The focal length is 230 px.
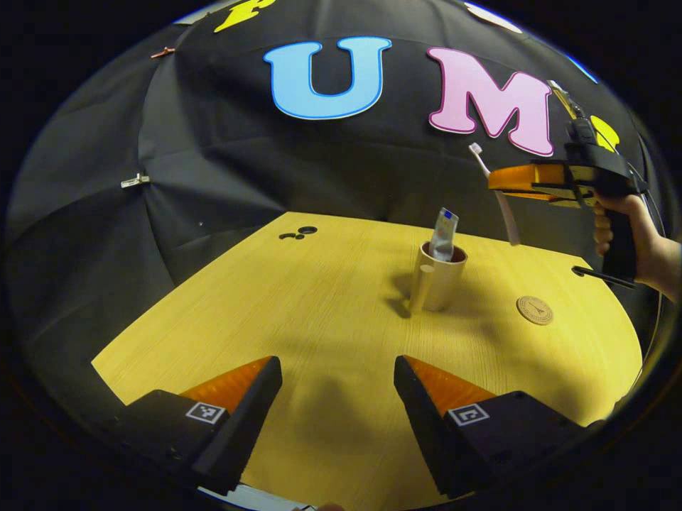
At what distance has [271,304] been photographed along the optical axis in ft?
1.126

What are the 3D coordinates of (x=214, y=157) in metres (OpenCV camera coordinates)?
(-0.396, -0.352, 0.577)

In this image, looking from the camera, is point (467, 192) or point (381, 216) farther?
point (381, 216)

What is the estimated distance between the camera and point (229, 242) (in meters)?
0.712

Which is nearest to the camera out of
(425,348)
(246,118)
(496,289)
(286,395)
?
(286,395)

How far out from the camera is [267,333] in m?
0.289

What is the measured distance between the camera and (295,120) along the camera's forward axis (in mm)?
492

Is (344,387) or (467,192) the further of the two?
(467,192)

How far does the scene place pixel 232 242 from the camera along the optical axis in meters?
0.717

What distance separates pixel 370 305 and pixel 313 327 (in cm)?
9.8

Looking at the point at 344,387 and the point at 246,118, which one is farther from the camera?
the point at 246,118

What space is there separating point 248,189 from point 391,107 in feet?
1.643

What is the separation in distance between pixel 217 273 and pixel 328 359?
0.304m

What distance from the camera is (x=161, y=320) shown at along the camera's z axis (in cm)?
28.5

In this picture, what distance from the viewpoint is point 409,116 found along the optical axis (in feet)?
1.378

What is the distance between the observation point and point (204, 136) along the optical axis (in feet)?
1.730

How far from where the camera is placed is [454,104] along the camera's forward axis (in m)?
0.361

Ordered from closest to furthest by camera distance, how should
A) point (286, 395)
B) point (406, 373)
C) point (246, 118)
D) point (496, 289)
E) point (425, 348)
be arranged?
point (406, 373)
point (286, 395)
point (425, 348)
point (496, 289)
point (246, 118)

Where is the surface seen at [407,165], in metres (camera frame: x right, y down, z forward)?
(0.166, -0.259, 0.513)

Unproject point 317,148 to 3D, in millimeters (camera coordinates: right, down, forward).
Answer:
(-61, -323, 542)

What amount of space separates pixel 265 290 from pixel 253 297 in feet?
0.087

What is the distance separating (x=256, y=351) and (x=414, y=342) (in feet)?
0.697

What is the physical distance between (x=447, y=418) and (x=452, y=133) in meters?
0.576
